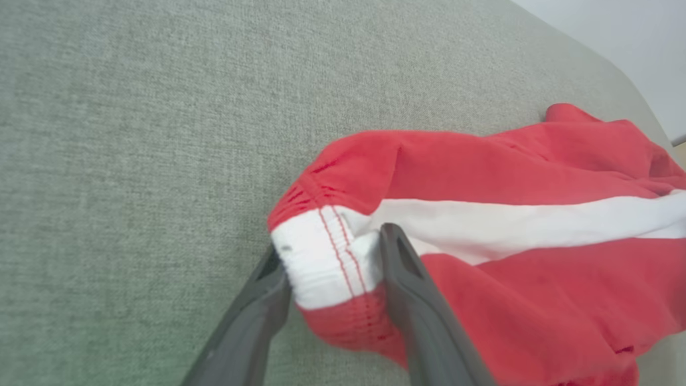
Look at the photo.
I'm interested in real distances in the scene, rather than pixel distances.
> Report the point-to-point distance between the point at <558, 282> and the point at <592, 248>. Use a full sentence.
The point at <558, 282> and the point at <592, 248> are 3.4 cm apart.
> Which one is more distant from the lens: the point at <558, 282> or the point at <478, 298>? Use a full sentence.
Of the point at <558, 282> and the point at <478, 298>, the more distant from the viewpoint is the point at <558, 282>.
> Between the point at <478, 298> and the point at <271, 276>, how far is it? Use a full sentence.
Going straight from the point at <271, 276> to the point at <478, 298> covers 8.0 cm.
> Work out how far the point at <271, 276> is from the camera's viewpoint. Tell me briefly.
The depth of the point at <271, 276> is 8.7 cm.
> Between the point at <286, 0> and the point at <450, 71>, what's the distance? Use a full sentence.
The distance from the point at <286, 0> to the point at <450, 71> is 11.7 cm.
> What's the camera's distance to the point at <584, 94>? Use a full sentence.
From the lens, the point at <584, 94> is about 34.3 cm away.
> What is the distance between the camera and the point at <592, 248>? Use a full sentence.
As far as I can tell, the point at <592, 248> is 16.3 cm from the camera.
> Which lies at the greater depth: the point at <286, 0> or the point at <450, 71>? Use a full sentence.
Between the point at <286, 0> and the point at <450, 71>, the one lying at greater depth is the point at <450, 71>.
